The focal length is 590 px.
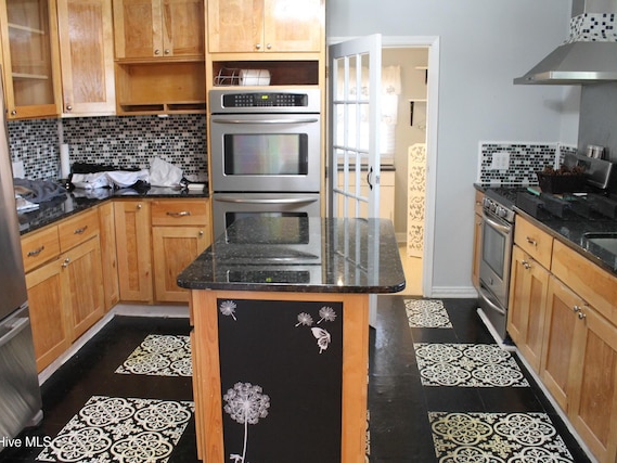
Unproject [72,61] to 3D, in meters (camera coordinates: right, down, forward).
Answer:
(-1.55, -1.11, 3.83)

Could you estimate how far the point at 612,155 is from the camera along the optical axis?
3430 millimetres

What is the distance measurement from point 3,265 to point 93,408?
34.0 inches

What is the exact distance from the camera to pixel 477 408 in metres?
2.84

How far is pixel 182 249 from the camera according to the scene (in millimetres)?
3952

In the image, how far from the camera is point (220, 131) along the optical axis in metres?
3.82

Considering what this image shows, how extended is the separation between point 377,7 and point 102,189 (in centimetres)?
230

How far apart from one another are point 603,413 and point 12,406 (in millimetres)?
2379

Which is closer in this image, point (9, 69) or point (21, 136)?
point (9, 69)

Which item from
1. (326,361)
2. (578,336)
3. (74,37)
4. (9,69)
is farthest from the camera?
(74,37)

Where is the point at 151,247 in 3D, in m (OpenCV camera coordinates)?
(-1.06, 0.11, 3.95)

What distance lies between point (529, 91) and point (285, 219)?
90.4 inches

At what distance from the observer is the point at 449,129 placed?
4255 mm

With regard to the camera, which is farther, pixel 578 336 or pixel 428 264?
pixel 428 264

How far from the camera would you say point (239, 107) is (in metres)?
3.79

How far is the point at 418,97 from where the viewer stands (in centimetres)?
607

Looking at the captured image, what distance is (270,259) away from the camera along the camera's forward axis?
217 centimetres

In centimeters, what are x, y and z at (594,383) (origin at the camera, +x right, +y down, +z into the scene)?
(111, 59, 230)

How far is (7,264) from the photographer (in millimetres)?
2439

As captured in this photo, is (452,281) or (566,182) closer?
(566,182)

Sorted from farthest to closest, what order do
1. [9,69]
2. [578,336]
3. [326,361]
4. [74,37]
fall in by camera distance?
1. [74,37]
2. [9,69]
3. [578,336]
4. [326,361]

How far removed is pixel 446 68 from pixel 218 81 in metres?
1.60

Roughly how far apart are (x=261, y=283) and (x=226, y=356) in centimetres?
33
